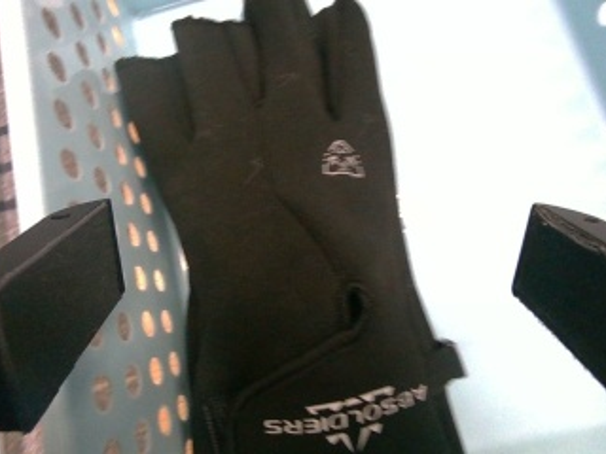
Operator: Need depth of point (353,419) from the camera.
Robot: About 123 mm.
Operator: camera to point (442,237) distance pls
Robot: About 169 mm.
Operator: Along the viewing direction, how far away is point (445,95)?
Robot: About 181 mm.
